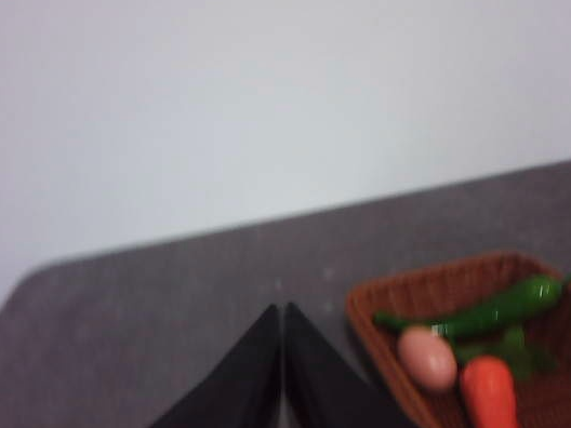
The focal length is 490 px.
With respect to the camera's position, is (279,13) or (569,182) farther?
(569,182)

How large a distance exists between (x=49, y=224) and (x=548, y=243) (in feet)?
2.304

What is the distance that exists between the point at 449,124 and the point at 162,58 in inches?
18.16

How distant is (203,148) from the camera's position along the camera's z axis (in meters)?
0.746

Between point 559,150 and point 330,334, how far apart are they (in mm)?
592

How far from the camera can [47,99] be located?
2.251 ft

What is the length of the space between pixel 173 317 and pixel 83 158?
0.951 feet

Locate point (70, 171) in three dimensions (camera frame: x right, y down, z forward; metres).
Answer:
(-0.317, -0.063, 0.725)

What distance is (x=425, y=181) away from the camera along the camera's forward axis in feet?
2.737

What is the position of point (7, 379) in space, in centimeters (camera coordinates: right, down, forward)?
(-30.2, 18.0, 53.9)

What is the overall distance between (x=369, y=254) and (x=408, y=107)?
0.264m

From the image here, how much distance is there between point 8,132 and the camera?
692 millimetres

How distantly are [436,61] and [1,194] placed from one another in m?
0.683

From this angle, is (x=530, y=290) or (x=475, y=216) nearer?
(x=530, y=290)

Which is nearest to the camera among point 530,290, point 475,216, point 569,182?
point 530,290

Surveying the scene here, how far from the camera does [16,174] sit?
71.4cm

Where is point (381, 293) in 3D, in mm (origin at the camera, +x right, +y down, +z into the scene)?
(93, 77, 482)

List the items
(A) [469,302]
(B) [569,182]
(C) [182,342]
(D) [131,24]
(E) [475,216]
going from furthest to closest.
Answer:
(B) [569,182]
(E) [475,216]
(D) [131,24]
(C) [182,342]
(A) [469,302]

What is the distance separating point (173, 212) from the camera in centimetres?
77.7

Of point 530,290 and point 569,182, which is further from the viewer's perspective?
point 569,182

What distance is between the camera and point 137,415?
46.4 centimetres

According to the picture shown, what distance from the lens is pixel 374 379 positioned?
0.457 metres

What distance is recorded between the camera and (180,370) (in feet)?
1.682
